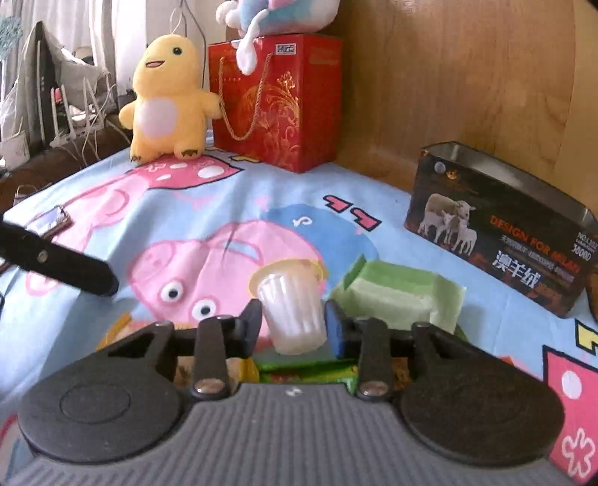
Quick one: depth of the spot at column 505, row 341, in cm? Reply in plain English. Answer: From the lens, the spot at column 505, row 341 is about 14.0 centimetres away.
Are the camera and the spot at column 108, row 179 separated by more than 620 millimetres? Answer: no
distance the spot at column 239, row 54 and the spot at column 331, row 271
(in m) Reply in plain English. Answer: The real-world distance between the spot at column 239, row 54 and the spot at column 331, row 271 is approximately 0.287 metres.
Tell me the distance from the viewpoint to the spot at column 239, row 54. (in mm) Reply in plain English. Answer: Measured from the camera, the spot at column 239, row 54 is 290 millimetres away.
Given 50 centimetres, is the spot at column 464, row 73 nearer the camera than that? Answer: yes
